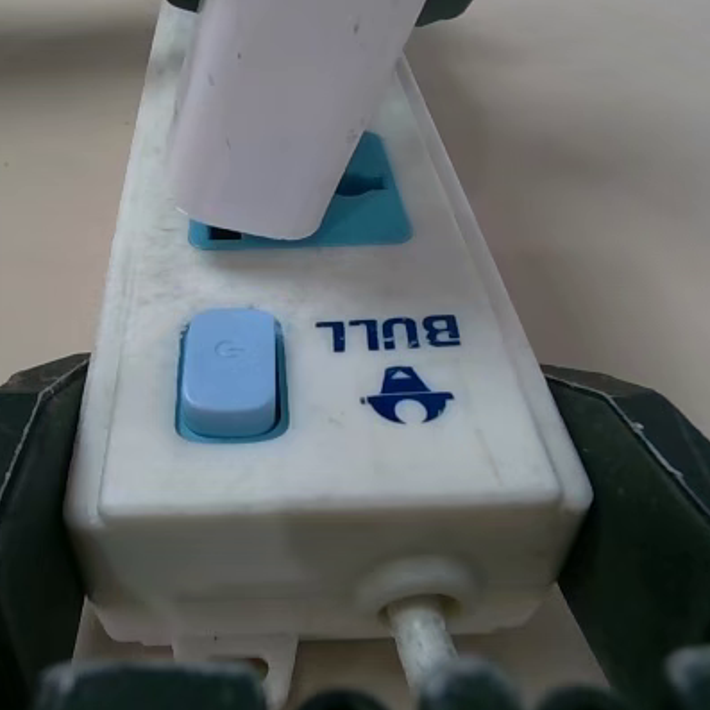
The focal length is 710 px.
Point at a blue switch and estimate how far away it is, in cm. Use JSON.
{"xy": [228, 374], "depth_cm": 8.0}
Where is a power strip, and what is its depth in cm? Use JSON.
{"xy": [313, 371], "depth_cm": 8.4}
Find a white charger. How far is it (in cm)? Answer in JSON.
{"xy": [304, 56], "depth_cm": 8.5}
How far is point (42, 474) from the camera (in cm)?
6.9
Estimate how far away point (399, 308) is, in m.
0.091
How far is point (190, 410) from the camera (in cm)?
7.7
